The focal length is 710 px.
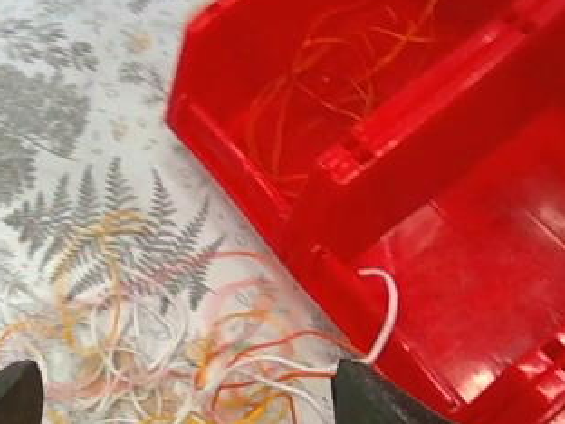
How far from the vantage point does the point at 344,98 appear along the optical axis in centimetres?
42.5

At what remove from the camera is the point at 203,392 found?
0.379 metres

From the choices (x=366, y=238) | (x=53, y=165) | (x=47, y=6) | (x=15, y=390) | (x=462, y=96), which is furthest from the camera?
(x=47, y=6)

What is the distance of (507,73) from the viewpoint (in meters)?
0.339

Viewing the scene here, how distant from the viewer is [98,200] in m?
0.445

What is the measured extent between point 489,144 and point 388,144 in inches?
3.31

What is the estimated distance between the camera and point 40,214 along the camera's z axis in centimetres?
45.2

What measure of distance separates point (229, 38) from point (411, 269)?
0.156 meters

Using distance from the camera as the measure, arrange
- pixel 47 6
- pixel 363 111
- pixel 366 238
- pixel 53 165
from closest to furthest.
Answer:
pixel 366 238 → pixel 363 111 → pixel 53 165 → pixel 47 6

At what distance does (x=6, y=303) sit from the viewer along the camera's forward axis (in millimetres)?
431

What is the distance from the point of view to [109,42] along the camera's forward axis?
1.622ft

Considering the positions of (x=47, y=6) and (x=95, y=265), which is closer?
(x=95, y=265)

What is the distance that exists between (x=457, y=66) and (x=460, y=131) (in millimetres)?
34

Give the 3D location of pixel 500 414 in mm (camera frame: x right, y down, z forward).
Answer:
(85, 79, 283)

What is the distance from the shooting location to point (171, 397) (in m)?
0.382

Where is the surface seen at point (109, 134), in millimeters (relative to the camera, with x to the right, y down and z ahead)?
(-113, -50, 463)

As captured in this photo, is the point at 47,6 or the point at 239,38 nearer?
the point at 239,38

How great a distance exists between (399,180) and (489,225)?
0.202 feet

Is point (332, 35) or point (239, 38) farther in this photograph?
point (332, 35)

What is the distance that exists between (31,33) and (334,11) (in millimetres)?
230

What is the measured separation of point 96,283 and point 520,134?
0.822 feet

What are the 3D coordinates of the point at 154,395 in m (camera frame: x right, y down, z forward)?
(-0.071, 0.102, 0.384)

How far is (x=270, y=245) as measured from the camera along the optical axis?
1.208 ft
